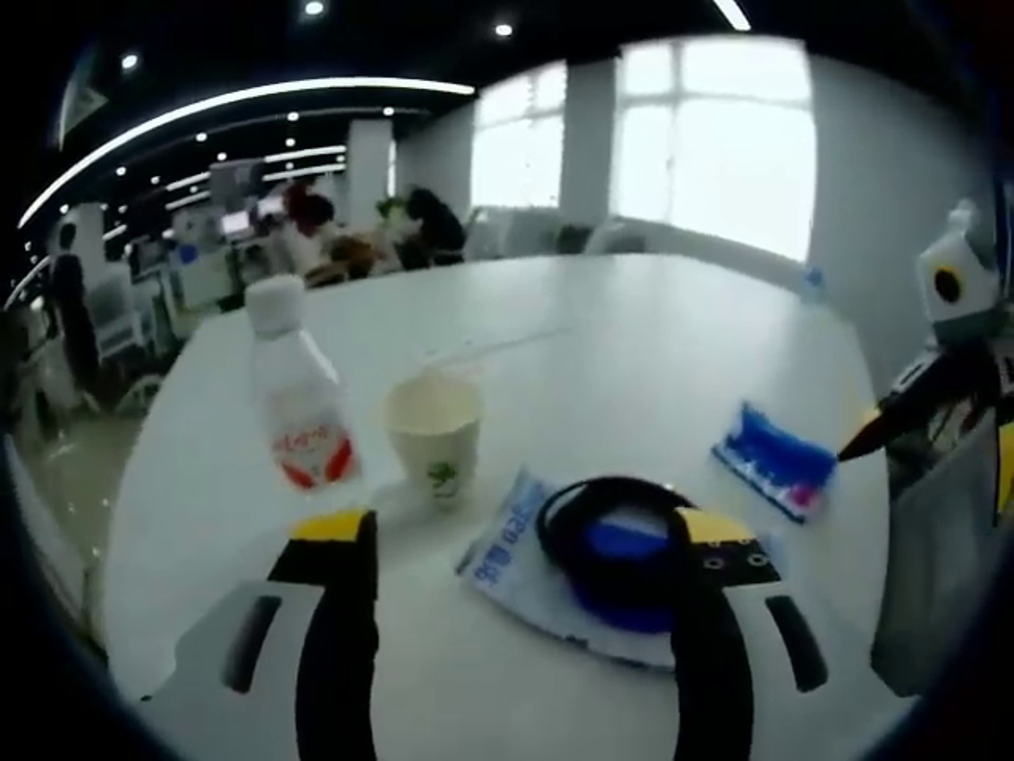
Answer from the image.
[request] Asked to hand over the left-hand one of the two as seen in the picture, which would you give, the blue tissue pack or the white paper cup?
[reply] the white paper cup
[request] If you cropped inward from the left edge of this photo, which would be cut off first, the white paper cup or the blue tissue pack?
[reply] the white paper cup
